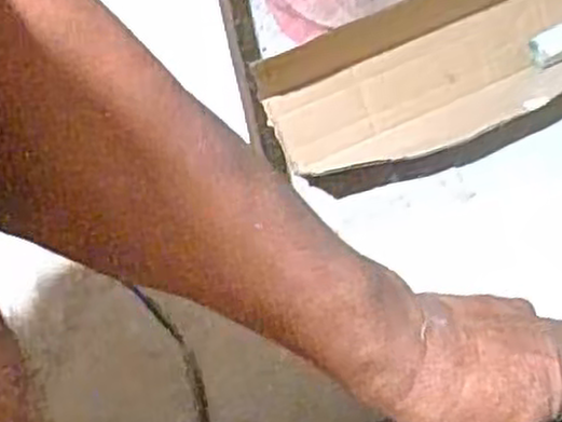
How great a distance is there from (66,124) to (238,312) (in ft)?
0.359

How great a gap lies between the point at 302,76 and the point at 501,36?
205 millimetres

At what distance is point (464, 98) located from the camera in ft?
2.537

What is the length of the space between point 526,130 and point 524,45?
8.4 cm

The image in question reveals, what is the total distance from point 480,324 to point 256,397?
21.5 cm

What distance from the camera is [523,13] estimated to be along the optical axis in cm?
77.7

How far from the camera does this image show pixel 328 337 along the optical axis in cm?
34.5

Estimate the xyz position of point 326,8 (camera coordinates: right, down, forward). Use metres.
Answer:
(0.046, -0.209, 0.842)

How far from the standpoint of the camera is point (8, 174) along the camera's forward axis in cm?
28.7

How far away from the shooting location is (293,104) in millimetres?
748

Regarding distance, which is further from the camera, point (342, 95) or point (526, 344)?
point (342, 95)

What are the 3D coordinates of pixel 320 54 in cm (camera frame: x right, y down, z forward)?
(3.5, -13.7, 71.7)

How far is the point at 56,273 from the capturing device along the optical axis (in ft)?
2.039

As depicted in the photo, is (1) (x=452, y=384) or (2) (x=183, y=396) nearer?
(1) (x=452, y=384)

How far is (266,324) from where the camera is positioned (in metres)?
0.347

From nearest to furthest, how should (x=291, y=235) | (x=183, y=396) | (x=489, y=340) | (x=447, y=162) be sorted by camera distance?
1. (x=291, y=235)
2. (x=489, y=340)
3. (x=183, y=396)
4. (x=447, y=162)

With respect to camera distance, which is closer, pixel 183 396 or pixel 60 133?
pixel 60 133

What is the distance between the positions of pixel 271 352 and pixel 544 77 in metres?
0.371

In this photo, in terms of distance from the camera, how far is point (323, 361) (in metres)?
0.356

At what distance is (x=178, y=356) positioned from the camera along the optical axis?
0.594 metres

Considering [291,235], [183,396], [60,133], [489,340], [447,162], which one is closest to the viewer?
[60,133]

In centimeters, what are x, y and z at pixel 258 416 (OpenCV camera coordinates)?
(-1.4, 13.5, 55.9)

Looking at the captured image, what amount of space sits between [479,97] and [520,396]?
444 mm
